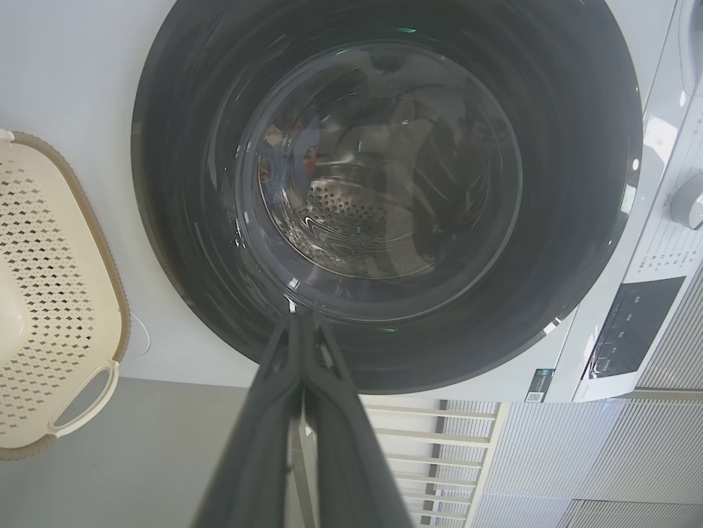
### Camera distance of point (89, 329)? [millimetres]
Its depth is about 441 millimetres.

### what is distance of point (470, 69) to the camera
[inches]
Roughly 13.0 inches from the viewpoint.

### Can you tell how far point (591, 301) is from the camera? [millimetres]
426 millimetres.

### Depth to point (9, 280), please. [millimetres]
409 millimetres from the camera.

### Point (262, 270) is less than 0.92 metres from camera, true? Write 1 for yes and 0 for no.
1

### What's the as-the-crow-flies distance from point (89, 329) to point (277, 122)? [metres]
~0.357 metres

